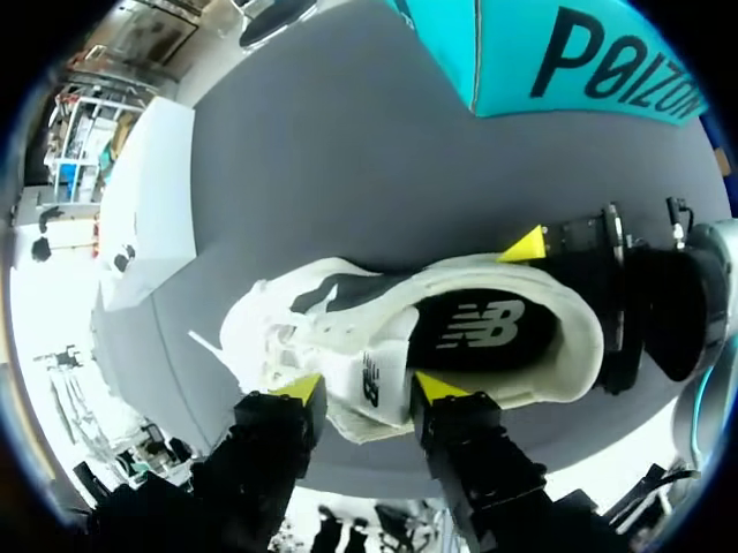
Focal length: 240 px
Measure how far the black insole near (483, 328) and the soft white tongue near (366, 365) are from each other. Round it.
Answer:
about 9 centimeters
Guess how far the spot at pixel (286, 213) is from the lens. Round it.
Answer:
about 22 centimeters
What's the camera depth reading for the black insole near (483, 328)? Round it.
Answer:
about 15 centimeters
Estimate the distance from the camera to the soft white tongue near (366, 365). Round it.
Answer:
about 10 centimeters
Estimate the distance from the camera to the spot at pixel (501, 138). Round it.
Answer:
about 16 centimeters
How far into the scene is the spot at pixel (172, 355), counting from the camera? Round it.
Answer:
about 34 centimeters
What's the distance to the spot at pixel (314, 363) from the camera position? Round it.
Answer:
about 12 centimeters
